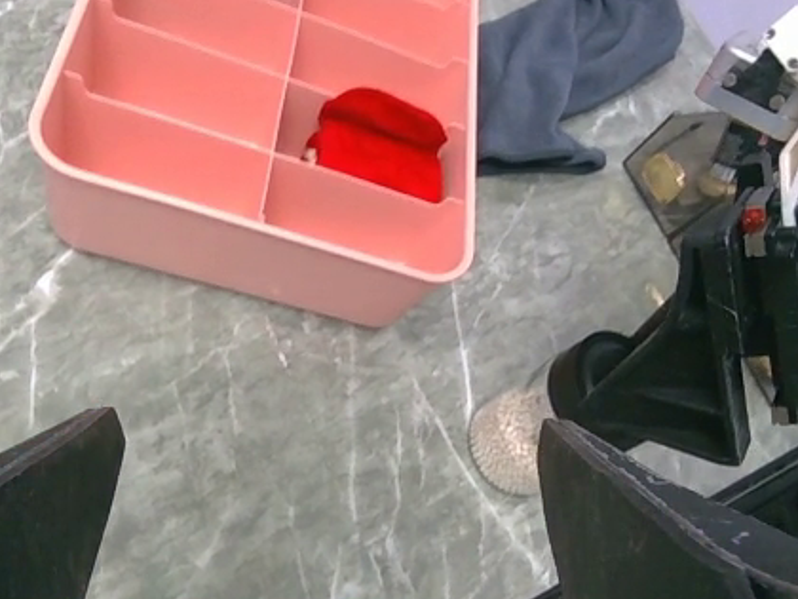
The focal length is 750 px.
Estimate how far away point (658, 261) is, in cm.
60.0
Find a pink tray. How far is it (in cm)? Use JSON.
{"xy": [185, 90], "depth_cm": 45.4}
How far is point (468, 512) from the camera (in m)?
0.442
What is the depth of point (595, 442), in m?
0.127
